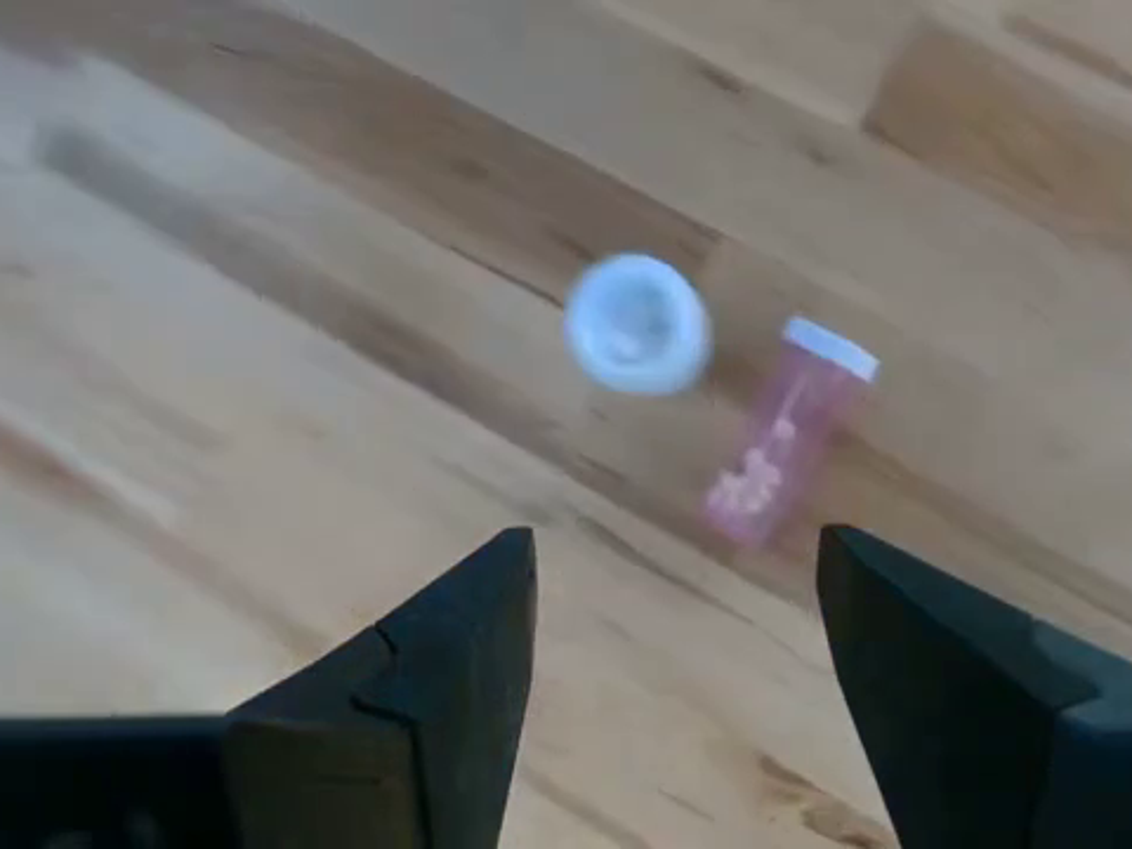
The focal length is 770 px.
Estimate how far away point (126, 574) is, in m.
0.27
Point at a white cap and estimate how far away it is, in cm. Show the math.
Pixel: (635, 314)
Edges: (639, 255), (639, 392)
Apparent span = 392 - 255 = 137 px
Physical span ~ 3.2 cm
Depth = focal length * physical span / apparent span = 770 * 3.2 / 137 = 18.0 cm
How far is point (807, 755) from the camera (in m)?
0.23
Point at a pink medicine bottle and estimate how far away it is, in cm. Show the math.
Pixel: (824, 373)
Edges: (736, 540), (838, 336)
Apparent span = sqrt((838 - 736)**2 + (540 - 336)**2) = 228 px
Physical span ~ 6.9 cm
Depth = focal length * physical span / apparent span = 770 * 6.9 / 228 = 23.3 cm
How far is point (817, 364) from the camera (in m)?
0.23
